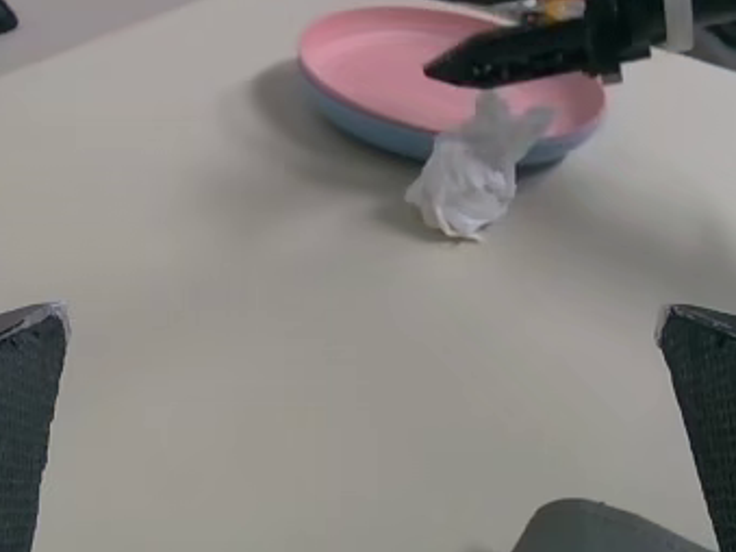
- camera proximity pixel (287, 305) vs pixel (687, 231): pixel (287, 305)
- pixel (3, 505) depth (from camera): 7.8 cm
- measured depth of pixel (608, 66): 39.7 cm
- straight-line distance pixel (27, 396) to pixel (3, 505): 1.2 cm
- more distant: pixel (556, 38) or pixel (27, 396): pixel (556, 38)
